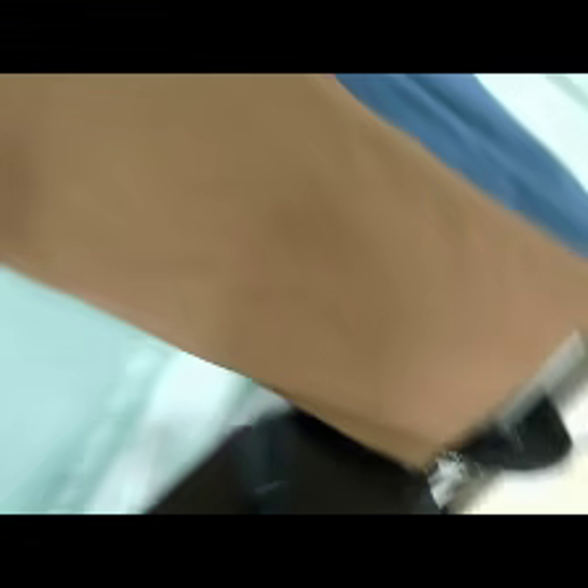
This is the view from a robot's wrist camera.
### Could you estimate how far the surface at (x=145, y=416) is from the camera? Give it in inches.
18.0 in

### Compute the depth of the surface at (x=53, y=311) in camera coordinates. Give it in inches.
16.4 in

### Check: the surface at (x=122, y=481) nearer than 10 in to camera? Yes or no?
no

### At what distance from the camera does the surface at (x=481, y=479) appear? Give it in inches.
19.1 in

